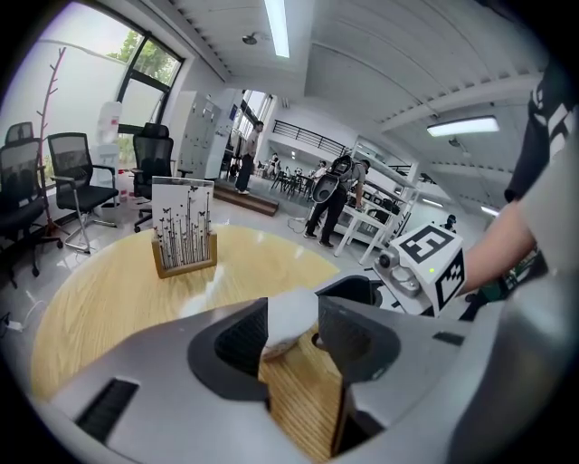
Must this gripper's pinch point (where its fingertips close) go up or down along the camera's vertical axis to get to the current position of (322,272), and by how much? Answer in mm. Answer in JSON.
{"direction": "down", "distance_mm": 51}

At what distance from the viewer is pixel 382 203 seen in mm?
2827

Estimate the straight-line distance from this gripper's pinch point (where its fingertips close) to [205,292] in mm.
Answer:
154

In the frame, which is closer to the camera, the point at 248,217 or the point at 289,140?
the point at 248,217

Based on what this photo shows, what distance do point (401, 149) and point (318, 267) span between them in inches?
159.80

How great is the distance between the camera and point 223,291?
187 mm

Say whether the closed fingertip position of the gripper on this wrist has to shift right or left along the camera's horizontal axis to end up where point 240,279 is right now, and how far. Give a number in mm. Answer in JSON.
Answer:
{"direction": "left", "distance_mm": 97}

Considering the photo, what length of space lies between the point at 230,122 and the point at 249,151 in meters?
1.446

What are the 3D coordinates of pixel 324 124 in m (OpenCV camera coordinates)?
(1.038, -3.398, 3.655)

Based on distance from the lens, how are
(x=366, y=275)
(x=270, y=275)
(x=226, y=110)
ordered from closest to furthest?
1. (x=366, y=275)
2. (x=270, y=275)
3. (x=226, y=110)

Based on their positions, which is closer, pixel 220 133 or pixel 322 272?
pixel 322 272

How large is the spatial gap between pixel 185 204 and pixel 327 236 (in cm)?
223.5

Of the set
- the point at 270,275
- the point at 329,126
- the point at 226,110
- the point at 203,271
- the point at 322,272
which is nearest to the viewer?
the point at 203,271

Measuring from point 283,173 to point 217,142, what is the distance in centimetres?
218.4

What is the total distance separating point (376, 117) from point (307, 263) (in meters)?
3.747

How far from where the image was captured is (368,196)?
2.774m

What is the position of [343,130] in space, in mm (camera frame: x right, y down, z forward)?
(1665, -3265, 3674)

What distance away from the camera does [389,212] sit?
274.7 centimetres

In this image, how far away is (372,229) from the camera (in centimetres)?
408.9

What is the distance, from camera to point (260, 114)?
436.1 centimetres

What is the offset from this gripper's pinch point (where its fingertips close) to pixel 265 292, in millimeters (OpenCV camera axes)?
(-52, 51, 108)

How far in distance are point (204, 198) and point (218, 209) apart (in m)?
2.323

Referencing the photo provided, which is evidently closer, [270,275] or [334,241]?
[270,275]

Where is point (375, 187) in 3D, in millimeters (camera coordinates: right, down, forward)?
(1932, -1007, 2772)

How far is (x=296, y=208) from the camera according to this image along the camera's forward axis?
3780 mm

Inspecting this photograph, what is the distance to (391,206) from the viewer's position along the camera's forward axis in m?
2.838

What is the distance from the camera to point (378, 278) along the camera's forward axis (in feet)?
0.525
